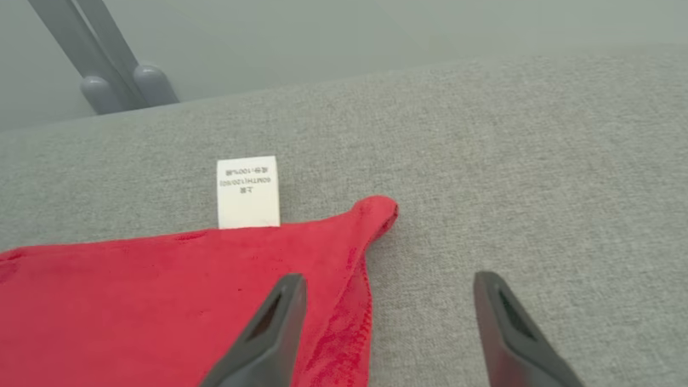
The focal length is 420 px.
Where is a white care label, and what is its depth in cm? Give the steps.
Pixel: (247, 181)
Opposite edges: (245, 158), (249, 226)
Size in pixels = √((249 − 245)² + (226 − 158)²) = 68 px
Real size ≈ 3.0 cm
Depth = focal length × real size / size in pixels = 420 × 3.0 / 68 = 18.5 cm
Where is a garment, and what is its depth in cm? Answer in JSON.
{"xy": [24, 357], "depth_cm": 15.7}
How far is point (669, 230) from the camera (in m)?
0.18
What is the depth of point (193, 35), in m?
0.51
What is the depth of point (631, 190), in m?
0.20
